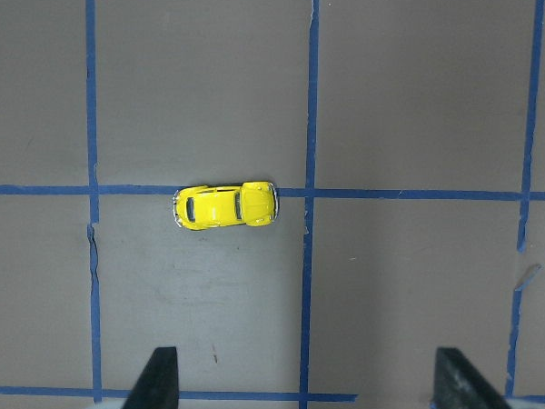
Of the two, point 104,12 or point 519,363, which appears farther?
point 519,363

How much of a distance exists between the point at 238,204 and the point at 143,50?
198mm

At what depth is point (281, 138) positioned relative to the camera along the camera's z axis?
468 mm

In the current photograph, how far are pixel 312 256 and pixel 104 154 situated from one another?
259mm

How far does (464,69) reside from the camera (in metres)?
0.46

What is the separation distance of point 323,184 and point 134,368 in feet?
1.00

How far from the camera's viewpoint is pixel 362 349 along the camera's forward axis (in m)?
0.49

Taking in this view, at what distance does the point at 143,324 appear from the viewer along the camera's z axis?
1.592 feet

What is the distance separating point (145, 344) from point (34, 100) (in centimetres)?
30.1

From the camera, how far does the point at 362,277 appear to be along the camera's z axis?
48.2 centimetres

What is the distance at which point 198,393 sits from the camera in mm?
493

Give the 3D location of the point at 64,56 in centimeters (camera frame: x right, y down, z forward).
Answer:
(-22.7, -16.1, 45.7)

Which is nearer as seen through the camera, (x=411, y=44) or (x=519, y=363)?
(x=411, y=44)

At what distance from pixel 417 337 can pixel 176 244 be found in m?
0.30

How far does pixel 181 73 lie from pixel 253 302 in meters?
0.27

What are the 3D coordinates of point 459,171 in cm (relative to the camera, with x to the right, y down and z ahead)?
(20.8, -3.7, 47.1)

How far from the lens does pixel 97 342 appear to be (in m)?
0.49

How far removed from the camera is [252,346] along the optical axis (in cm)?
48.8

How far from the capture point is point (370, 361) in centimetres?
49.1

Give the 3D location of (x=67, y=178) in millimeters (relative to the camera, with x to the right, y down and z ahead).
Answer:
(-229, -29, 469)
